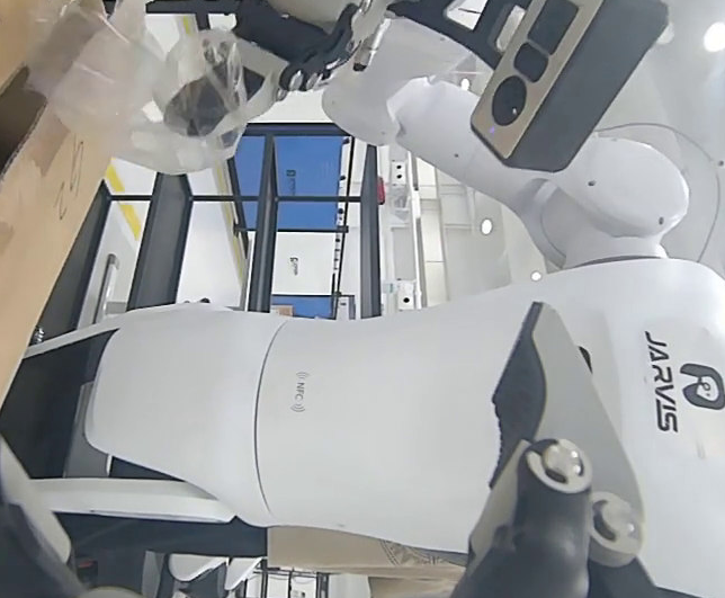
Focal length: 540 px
(1) What is the distance between the camera and point (x=124, y=187)? Answer in m. Reply in plain English.
Solution: I'd say 2.41 m.
(2) Distance of point (x=564, y=493) from the lens? Answer in m. Reply in plain English.
Solution: The depth is 0.08 m.
(3) Is point (x=128, y=185) more remote from the camera than point (x=273, y=183)? (yes/no)
Solution: Yes.
(4) Could you work out the distance between point (x=267, y=180) and point (x=273, y=183)? Answer in m. Reply in plain English.
Solution: Estimated: 0.08 m.
(5) Give me the depth of point (x=42, y=207). Answer in m. Reply in plain English.
Solution: Estimated at 0.24 m.
(6) What's the range from the camera to point (x=267, y=180)? Answer in m. Reply in plain English.
Solution: I'd estimate 1.63 m.
(7) Point (x=574, y=20) — depth? Answer in m. Reply in plain English.
Solution: Looks like 0.18 m.
